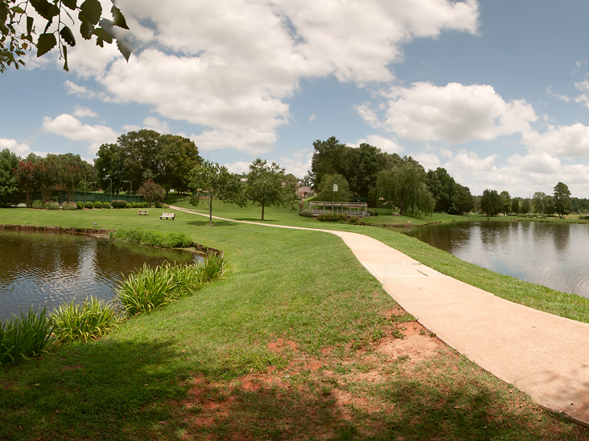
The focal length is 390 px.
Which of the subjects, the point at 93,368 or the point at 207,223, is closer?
the point at 93,368

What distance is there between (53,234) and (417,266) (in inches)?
1024

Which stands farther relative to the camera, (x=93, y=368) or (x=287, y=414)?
(x=93, y=368)

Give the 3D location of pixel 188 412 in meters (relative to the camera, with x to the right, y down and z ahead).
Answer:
(-1.07, 1.97, 4.04)

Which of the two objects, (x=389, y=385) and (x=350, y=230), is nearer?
(x=389, y=385)

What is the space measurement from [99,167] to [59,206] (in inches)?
1175

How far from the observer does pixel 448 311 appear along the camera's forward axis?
647 cm

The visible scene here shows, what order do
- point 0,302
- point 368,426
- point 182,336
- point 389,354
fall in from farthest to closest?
point 0,302, point 182,336, point 389,354, point 368,426

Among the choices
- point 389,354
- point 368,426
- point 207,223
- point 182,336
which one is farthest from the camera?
point 207,223

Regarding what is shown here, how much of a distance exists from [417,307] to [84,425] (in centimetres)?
508

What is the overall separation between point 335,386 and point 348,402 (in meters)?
0.37

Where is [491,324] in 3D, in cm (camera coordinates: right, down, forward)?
(305, 162, 573)

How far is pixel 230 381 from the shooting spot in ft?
15.6

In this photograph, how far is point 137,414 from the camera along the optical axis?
4.02 metres

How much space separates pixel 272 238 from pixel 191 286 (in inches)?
436

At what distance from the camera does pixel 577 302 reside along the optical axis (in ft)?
25.0

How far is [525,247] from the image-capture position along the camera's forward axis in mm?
26269

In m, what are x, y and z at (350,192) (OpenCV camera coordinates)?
(10.34, -5.13, 69.64)

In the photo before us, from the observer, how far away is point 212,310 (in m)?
8.26

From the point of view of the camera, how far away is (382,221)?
4599cm

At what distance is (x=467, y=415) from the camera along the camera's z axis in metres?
3.55

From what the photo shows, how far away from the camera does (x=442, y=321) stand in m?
5.96

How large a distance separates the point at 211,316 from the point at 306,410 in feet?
13.7
